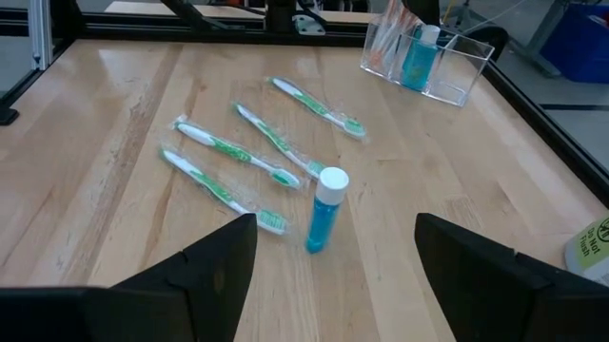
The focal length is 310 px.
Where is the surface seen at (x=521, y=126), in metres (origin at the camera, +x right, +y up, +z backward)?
(0.317, 0.067, -0.448)

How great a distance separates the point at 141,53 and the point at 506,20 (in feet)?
11.504

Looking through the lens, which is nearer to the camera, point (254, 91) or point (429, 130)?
point (429, 130)

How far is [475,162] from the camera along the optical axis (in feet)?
1.258

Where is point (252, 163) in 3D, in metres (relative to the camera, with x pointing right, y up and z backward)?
(-0.061, 0.010, -0.351)

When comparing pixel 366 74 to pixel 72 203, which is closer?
pixel 72 203

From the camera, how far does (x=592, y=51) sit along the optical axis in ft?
7.301

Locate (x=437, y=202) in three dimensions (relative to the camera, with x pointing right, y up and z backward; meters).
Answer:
(0.142, -0.033, -0.333)

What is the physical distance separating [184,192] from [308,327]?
0.180m

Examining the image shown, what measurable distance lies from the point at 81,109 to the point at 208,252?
429 mm

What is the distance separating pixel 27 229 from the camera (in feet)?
0.899

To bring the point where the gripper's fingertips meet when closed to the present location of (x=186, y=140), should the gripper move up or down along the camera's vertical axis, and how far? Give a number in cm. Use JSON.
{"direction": "up", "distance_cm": 5.7}

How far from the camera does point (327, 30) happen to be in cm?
58.0

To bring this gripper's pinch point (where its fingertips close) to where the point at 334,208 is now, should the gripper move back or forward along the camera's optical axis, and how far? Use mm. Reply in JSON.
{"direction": "forward", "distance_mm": 128}

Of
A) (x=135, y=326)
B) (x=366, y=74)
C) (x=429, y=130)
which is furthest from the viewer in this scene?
(x=366, y=74)

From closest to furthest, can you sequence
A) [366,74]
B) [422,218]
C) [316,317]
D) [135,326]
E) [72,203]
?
1. [135,326]
2. [422,218]
3. [316,317]
4. [72,203]
5. [366,74]

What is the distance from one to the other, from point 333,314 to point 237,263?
0.188 meters

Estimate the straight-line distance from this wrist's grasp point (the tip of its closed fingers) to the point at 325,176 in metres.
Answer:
0.118

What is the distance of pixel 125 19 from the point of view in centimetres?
54.3

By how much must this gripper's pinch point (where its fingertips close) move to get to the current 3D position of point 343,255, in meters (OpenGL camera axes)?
(0.024, -0.058, -0.173)

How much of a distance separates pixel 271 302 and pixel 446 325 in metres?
0.142

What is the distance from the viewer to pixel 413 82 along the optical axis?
0.482 metres

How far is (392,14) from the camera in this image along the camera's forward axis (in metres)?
0.482

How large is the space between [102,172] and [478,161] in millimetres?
440

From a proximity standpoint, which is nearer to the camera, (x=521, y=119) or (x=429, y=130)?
(x=429, y=130)

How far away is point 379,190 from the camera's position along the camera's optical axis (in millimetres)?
339

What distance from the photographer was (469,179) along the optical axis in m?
0.363
